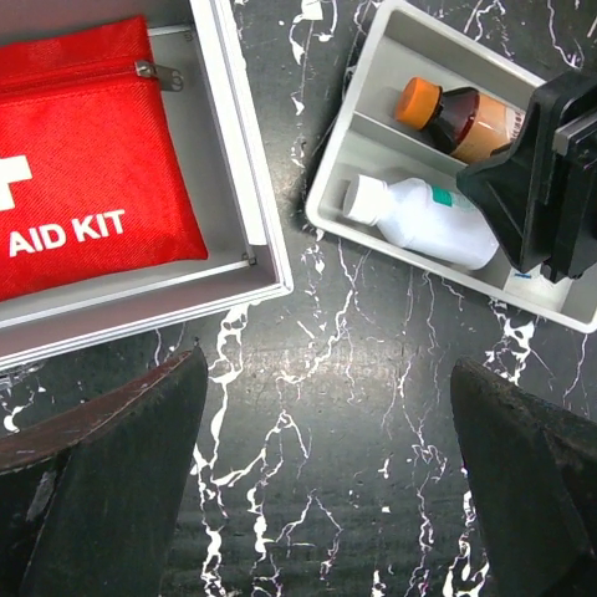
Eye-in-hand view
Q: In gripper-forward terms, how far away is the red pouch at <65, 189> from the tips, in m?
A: Around 0.13 m.
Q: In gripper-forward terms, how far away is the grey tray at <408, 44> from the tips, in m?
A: Around 0.25 m.
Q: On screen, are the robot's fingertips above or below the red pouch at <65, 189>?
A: Below.
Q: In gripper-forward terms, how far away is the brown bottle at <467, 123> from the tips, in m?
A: Around 0.19 m.
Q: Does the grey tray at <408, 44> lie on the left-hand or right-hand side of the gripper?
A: Right.
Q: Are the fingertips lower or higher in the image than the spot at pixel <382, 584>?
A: Higher.
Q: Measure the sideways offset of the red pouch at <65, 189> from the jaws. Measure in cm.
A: Left: 14 cm.
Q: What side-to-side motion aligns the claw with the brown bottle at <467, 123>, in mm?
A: Right: 83 mm.
